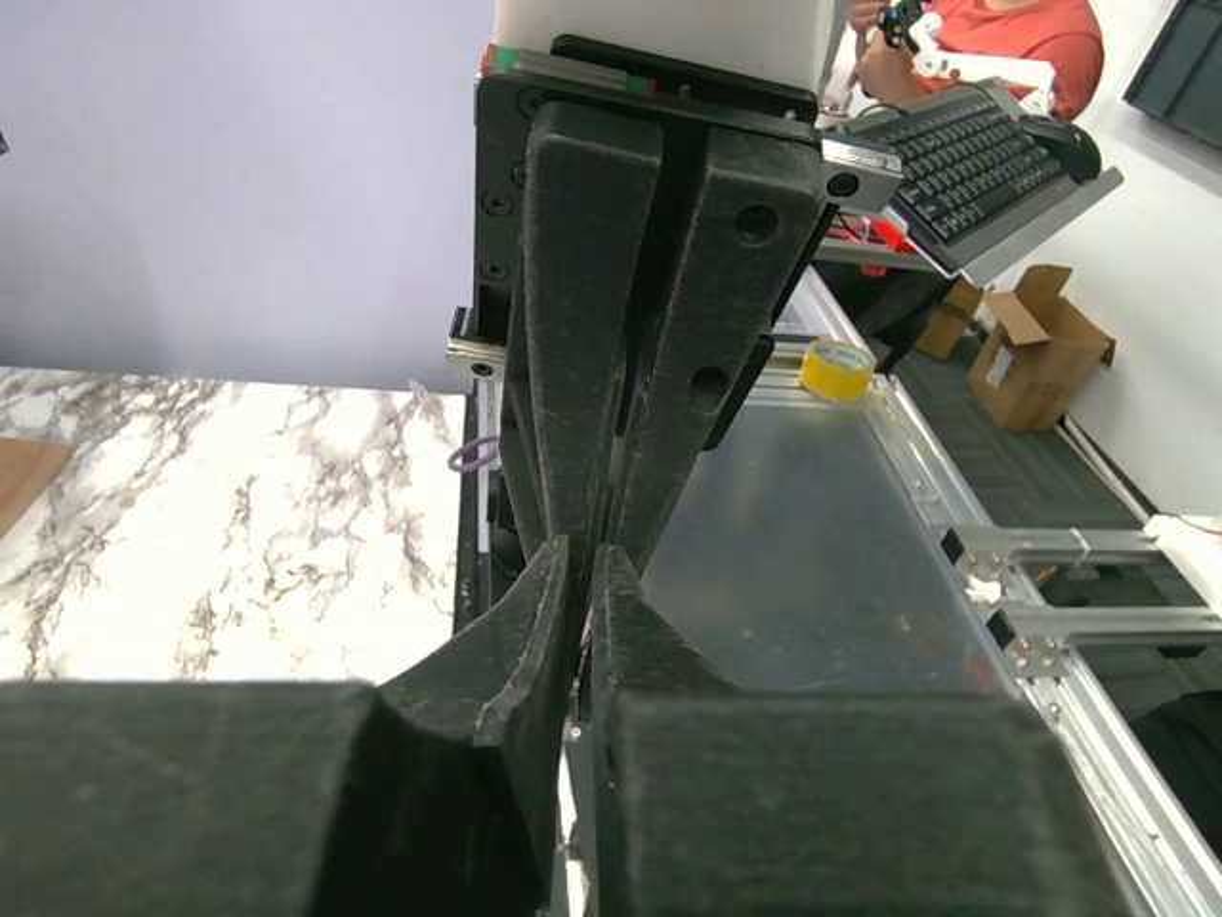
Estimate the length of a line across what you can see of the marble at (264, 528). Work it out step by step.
Real span: about 38.1 cm
Edge pixels: (18, 523), (456, 532)
Span in the image = sqrt((456 - 18)^2 + (532 - 523)^2) = 438 px
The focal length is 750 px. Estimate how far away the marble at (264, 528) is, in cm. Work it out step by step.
Distance = focal length * real span / span in the image = 750 * 38.1 / 438 = 65.2 cm
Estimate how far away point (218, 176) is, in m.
0.732
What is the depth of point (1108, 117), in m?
2.432
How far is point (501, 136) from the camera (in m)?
0.129
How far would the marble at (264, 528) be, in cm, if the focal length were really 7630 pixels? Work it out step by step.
Distance = focal length * real span / span in the image = 7630 * 38.1 / 438 = 663.7 cm
